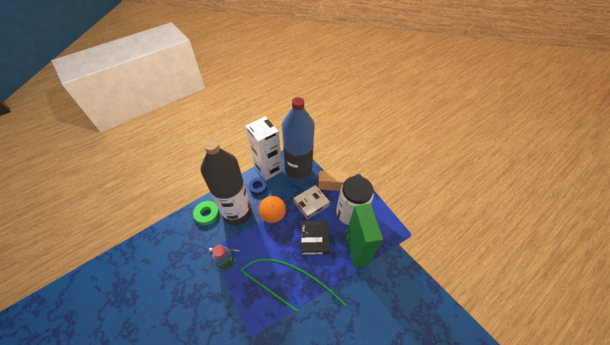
I want the one farther from the camera, the block near (331, 180) or the box near (362, 235). -> Comparing the block near (331, 180) with the box near (362, 235), the object at greater depth is the block.
I'm trying to figure out if the spot at (278, 147) or the spot at (221, 165) is closer to the camera. Which? -> Between the spot at (278, 147) and the spot at (221, 165), the lens is nearest to the spot at (221, 165).
How far into the scene is the bottle near (223, 257), counting from the camera in centimetres? -> From the lens, the bottle near (223, 257) is about 71.2 cm away.
Which of the spot at (230, 213) and the spot at (398, 187) is the camera farther from? -> Out of the spot at (230, 213) and the spot at (398, 187), the one further from the camera is the spot at (398, 187).
Is it the case that the spot at (296, 175) lies farther from the camera than the spot at (326, 160)? Yes or no? -> No
